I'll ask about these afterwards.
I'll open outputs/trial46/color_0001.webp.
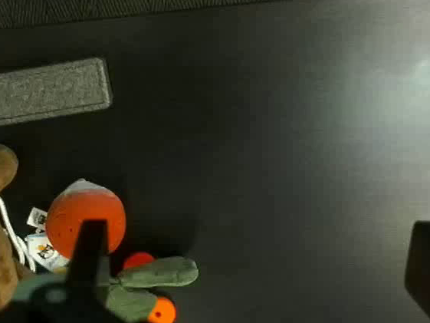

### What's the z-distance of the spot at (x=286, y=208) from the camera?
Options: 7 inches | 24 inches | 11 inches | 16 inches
24 inches

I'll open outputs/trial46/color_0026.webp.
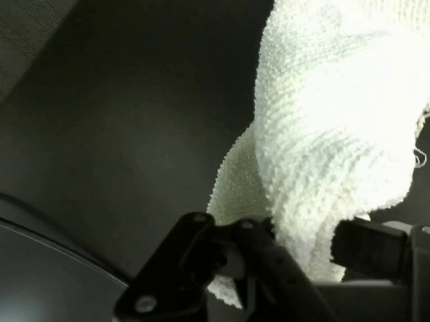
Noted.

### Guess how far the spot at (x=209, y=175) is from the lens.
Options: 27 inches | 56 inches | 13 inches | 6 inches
13 inches

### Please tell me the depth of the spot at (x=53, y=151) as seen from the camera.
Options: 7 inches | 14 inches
14 inches

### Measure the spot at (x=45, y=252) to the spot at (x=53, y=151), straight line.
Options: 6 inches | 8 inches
6 inches

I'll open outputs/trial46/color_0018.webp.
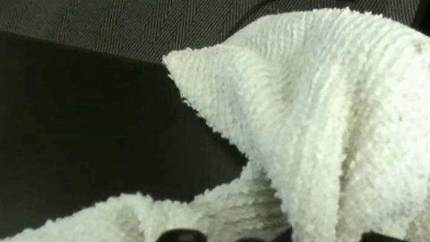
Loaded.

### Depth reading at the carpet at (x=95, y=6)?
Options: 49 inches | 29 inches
49 inches

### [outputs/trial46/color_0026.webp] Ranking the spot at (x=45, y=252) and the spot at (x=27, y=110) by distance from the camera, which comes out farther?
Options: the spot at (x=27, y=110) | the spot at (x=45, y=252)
the spot at (x=45, y=252)

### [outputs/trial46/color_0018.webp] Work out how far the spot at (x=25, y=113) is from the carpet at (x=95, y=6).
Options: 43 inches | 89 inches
43 inches

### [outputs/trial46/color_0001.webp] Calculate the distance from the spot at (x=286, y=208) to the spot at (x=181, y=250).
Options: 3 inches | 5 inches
5 inches

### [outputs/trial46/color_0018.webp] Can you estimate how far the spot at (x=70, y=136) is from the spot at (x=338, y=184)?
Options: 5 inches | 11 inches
5 inches

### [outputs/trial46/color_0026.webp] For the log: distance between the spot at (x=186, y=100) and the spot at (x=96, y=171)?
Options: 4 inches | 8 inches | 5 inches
5 inches

